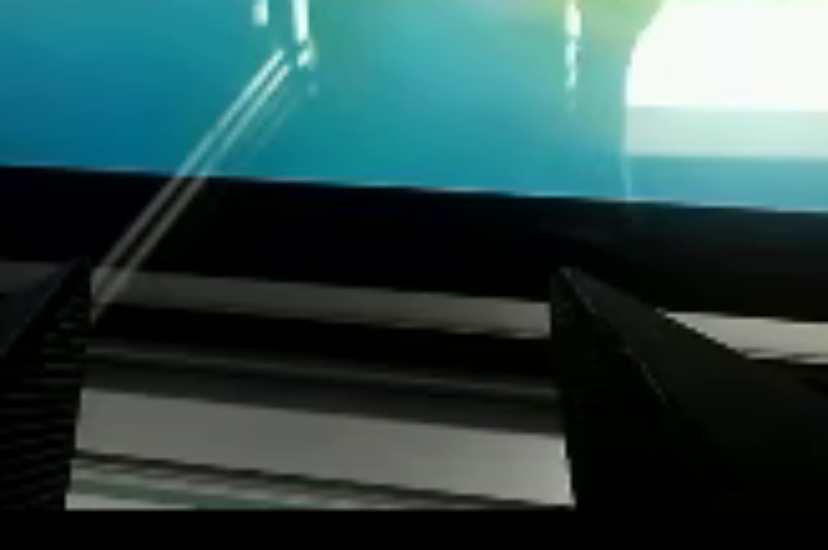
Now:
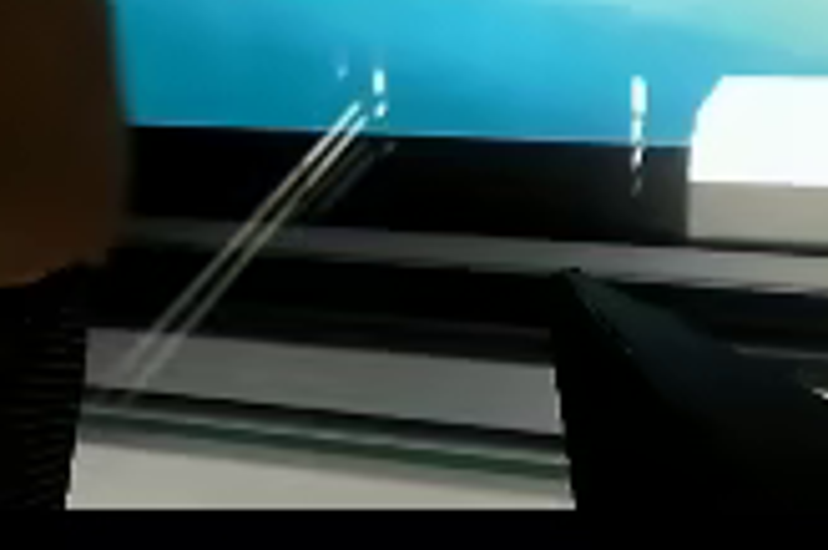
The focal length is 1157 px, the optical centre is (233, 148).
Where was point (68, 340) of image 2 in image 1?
on the gripper
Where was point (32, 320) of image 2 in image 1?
on the gripper
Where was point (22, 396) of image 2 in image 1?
on the gripper
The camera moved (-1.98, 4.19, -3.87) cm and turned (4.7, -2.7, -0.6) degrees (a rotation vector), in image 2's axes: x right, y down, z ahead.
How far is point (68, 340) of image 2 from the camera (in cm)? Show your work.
In image 1: it moves with the camera, so can't triangulate
Depth ≈ 16.5 cm
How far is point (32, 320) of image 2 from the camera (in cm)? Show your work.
In image 1: it moves with the camera, so can't triangulate
Depth ≈ 15.2 cm
